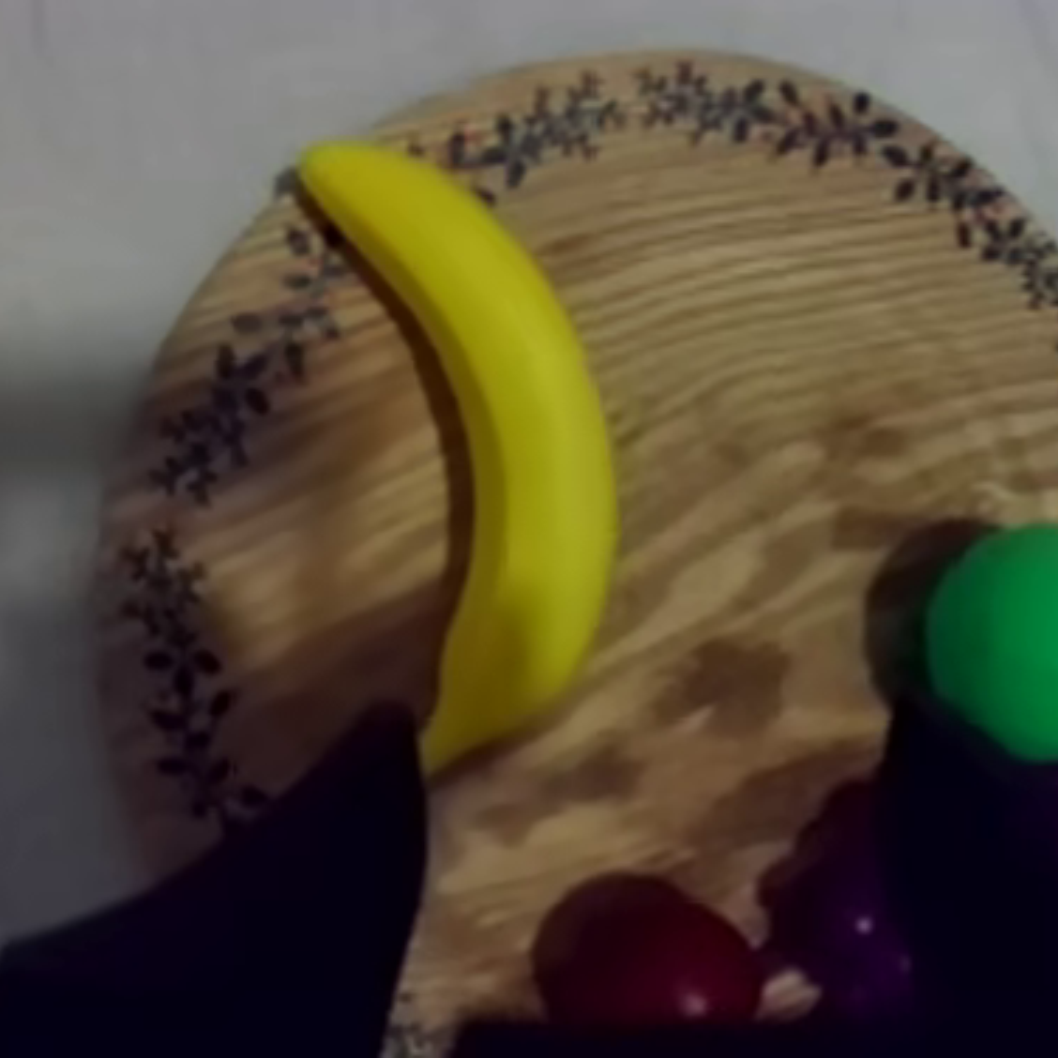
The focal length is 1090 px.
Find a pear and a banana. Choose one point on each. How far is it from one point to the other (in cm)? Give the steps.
Pear: at (1048, 645), depth ≈ 26.7 cm
Banana: at (521, 479), depth ≈ 24.6 cm
Difference in the image plane ≈ 13.9 cm
Depth difference = 26.7 − 24.6 = 2.1 cm
Straight-line distance = √(difference in the image plane² + depth difference²) = √(13.9² + 2.1²) = 14.1 cm
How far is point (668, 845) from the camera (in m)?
0.298
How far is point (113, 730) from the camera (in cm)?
24.4
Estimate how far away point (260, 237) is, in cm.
25.2
